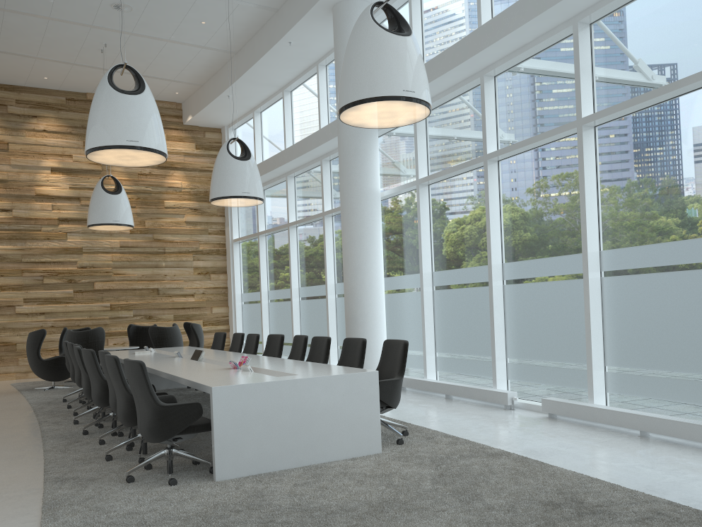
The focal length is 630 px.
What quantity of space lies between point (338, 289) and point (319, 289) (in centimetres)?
82

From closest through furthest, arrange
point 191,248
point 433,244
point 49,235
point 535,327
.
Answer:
point 535,327 → point 433,244 → point 49,235 → point 191,248

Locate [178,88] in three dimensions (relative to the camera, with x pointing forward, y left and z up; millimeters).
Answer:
(15216, 4102, 4152)

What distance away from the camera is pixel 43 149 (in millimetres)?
14747

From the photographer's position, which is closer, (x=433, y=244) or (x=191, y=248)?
(x=433, y=244)

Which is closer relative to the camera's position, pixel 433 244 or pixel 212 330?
pixel 433 244

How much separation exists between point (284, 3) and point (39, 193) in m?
7.43

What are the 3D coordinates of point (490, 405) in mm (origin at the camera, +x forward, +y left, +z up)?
(7825, -1760, -1796)

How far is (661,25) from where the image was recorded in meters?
6.06

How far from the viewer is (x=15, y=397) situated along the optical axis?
10.6 meters

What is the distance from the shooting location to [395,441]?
5878mm

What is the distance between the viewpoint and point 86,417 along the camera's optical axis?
8070mm

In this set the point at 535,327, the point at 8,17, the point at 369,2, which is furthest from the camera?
the point at 8,17

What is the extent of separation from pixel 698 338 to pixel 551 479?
225 centimetres

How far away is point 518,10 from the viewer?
7067 millimetres

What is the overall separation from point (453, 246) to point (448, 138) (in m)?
1.56

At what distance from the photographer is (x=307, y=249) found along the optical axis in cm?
1330

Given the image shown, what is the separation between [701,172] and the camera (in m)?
5.64

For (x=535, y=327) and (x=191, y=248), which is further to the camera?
(x=191, y=248)

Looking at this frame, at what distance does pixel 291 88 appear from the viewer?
45.2ft

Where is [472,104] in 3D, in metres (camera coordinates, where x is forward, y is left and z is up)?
(8.68, -1.65, 2.15)

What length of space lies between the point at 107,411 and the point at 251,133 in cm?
894

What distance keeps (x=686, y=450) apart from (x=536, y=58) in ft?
15.4
